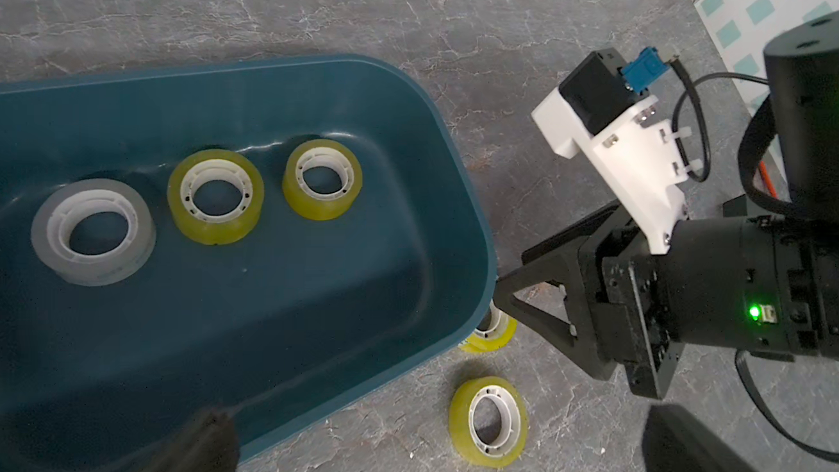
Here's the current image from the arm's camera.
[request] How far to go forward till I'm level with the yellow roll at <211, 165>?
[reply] Approx. 16.2 cm
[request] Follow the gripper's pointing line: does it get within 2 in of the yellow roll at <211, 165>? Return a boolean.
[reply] False
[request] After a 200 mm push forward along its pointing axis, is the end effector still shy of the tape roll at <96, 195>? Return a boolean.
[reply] False
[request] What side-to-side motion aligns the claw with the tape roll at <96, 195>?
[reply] Left 16.8 cm
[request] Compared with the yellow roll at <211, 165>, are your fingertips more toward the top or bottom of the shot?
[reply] Bottom
